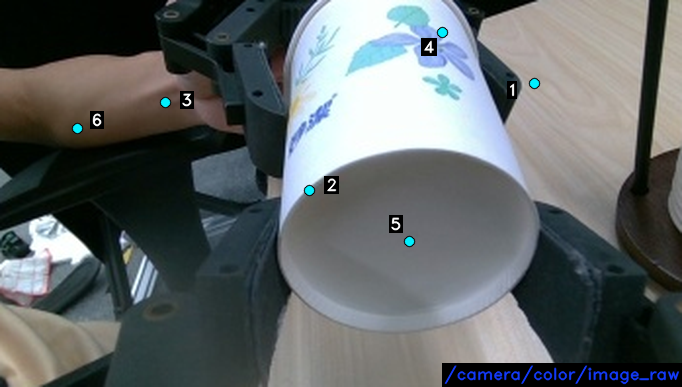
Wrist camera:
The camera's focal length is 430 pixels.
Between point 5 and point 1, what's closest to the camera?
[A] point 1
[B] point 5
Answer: B
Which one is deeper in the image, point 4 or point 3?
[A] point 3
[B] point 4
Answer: A
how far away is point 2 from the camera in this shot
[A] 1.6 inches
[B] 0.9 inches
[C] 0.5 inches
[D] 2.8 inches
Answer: D
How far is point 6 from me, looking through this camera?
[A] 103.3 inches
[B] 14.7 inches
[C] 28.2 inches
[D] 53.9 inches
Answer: B
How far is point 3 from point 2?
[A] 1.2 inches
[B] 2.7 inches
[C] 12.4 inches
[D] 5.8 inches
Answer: C
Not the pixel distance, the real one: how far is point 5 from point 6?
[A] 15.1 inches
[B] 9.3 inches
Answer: A
